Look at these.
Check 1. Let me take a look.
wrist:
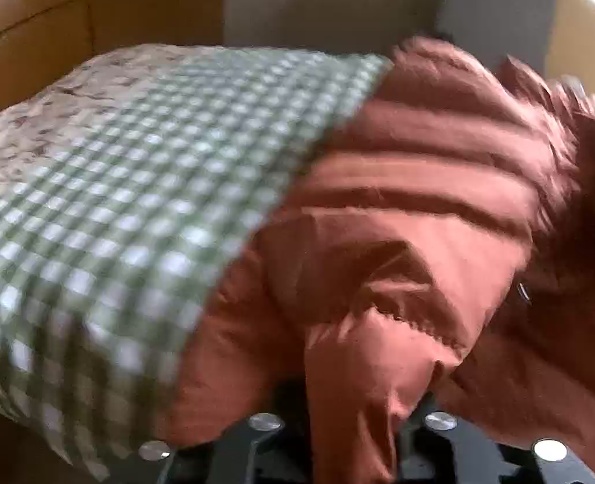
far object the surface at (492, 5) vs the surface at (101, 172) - the surface at (492, 5)
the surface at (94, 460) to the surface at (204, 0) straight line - 1.432 m
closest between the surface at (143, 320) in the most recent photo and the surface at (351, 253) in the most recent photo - the surface at (351, 253) in the most recent photo
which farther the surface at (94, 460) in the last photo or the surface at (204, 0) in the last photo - the surface at (204, 0) in the last photo
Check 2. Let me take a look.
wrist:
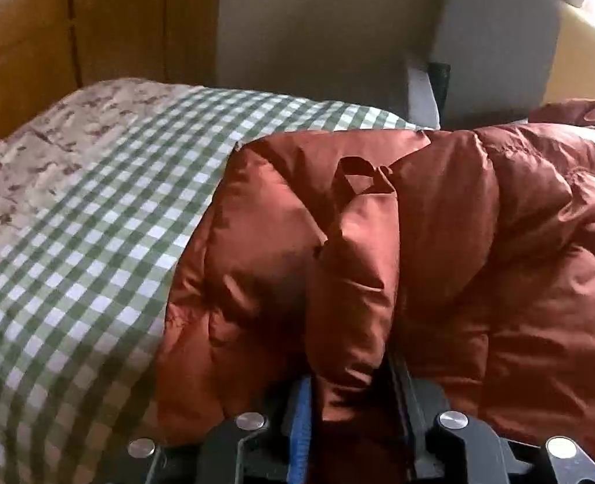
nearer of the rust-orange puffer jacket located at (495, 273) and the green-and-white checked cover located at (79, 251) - the rust-orange puffer jacket
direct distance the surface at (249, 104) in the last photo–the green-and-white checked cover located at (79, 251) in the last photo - 0.321 m
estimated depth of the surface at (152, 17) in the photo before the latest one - 0.881 m
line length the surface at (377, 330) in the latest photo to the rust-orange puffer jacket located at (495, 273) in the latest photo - 0.060 m
